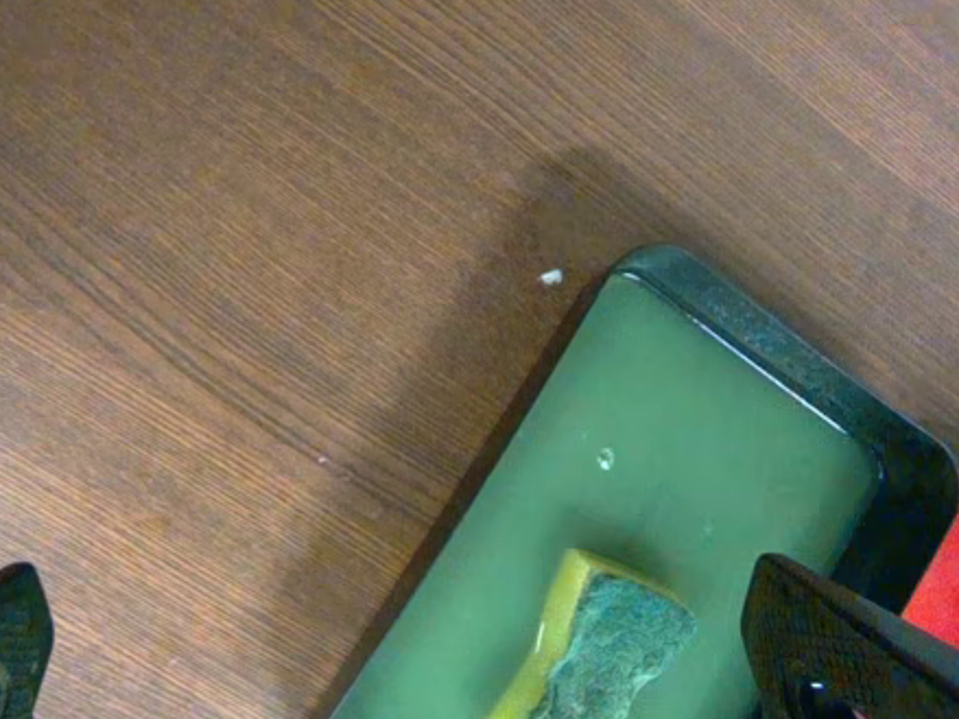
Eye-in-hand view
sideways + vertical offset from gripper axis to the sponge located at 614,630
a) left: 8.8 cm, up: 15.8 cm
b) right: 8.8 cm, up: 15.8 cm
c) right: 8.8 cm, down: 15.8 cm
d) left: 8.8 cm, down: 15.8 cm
c
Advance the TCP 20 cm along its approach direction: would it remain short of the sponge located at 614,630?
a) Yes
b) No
b
